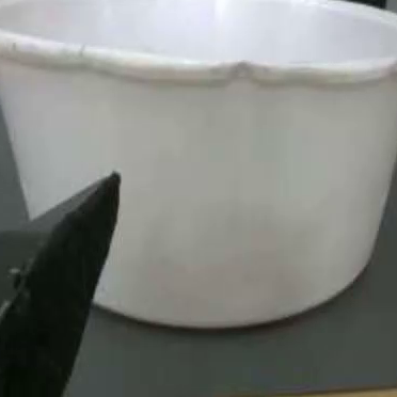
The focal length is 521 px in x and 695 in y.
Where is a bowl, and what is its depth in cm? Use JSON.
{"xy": [212, 142], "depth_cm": 18.8}
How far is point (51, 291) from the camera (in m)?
0.096
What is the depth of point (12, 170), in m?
0.344
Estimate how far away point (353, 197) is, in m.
0.228
